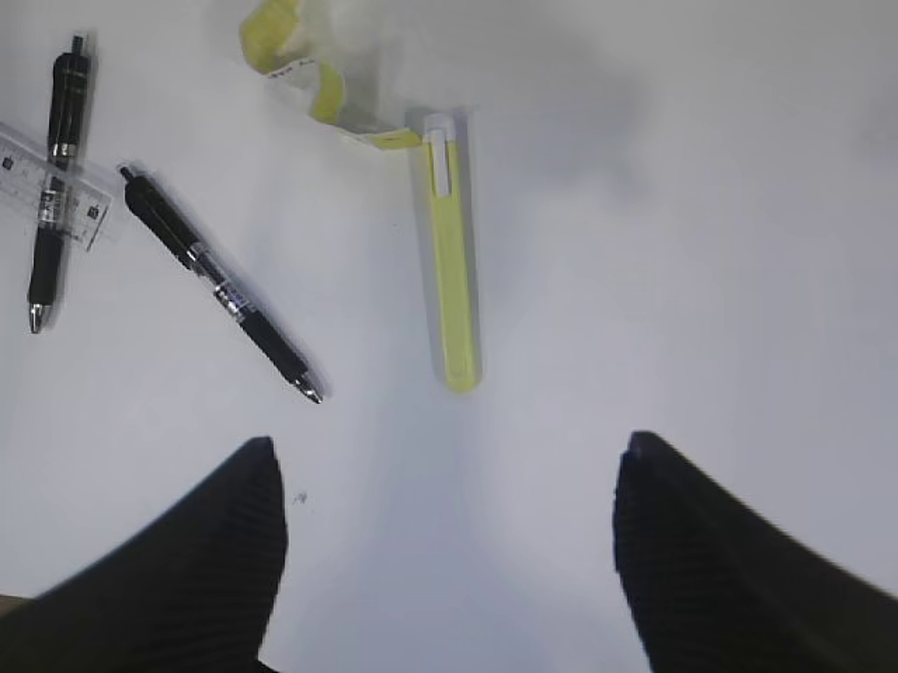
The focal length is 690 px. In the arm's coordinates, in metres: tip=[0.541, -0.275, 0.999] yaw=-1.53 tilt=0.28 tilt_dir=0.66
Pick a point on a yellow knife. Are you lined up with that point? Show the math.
Yellow knife: at (451, 267)
Going straight down, the gripper lands at: (510, 278)
Gap right in the image ≈ -0.027 m
Gap up in the image ≈ 0.006 m
Image right, in the arm's axes = (cos(yaw), sin(yaw)) = (cos(-1.53), sin(-1.53)) = (0.041, -0.999)
Image up, in the arm's axes = (-sin(yaw), cos(yaw)) = (0.999, 0.041)
Move = gap right × image right + gap up × image up = -0.027 × (0.041, -0.999) + 0.006 × (0.999, 0.041) = (0.005, 0.027) m
New position = tip + move = (0.541, -0.275) + (0.005, 0.027) = (0.546, -0.248) m
Length of the move = √(0.005² + 0.027²) = 0.027 m
Lined up (within 0.02 m)? 0.027 ≥ 0.02, so no
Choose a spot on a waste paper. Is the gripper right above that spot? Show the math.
Waste paper: at (303, 63)
Going straight down, the gripper lands at: (510, 278)
Gap right in the image ≈ -0.094 m
Gap up in the image ≈ 0.096 m
Image right, in the arm's axes = (cos(yaw), sin(yaw)) = (cos(-1.53), sin(-1.53)) = (0.041, -0.999)
Image up, in the arm's axes = (-sin(yaw), cos(yaw)) = (0.999, 0.041)
Move = gap right × image right + gap up × image up = -0.094 × (0.041, -0.999) + 0.096 × (0.999, 0.041) = (0.092, 0.098) m
New position = tip + move = (0.541, -0.275) + (0.092, 0.098) = (0.633, -0.177) m
Length of the move = √(0.092² + 0.098²) = 0.134 m
Lined up (within 0.02 m)? 0.134 ≥ 0.02, so no
